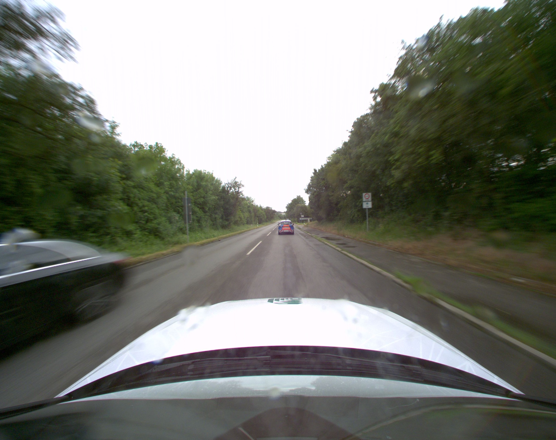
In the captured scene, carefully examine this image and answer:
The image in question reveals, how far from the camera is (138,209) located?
15.0m

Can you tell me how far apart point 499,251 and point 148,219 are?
18.6 m

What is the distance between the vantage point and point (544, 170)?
232 inches

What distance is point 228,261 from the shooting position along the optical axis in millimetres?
7935

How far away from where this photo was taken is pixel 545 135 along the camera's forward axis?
5.64 metres

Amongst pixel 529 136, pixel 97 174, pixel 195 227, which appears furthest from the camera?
pixel 195 227

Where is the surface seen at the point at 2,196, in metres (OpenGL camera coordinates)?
(-11.11, 0.86, -8.27)

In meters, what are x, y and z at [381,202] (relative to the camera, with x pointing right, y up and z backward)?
(7.60, 1.24, -15.88)

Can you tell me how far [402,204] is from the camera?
13.7 meters

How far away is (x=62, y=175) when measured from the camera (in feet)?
36.6

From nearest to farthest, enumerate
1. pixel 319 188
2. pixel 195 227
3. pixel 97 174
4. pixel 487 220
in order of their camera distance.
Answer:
pixel 487 220
pixel 97 174
pixel 195 227
pixel 319 188

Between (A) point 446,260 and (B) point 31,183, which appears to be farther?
(B) point 31,183

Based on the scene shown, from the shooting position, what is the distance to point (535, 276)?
4285 mm

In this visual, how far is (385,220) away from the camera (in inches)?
557

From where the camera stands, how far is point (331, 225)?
24083 millimetres

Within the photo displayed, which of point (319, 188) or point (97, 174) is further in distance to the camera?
point (319, 188)

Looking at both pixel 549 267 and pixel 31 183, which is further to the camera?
pixel 31 183

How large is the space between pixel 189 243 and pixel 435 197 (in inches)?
606

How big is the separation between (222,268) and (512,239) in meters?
8.49

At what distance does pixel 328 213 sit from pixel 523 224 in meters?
22.7

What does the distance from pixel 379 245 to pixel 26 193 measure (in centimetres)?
1581

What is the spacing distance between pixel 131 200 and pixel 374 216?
1836 cm

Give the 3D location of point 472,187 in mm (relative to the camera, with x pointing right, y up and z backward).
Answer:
(6577, 1075, -7161)
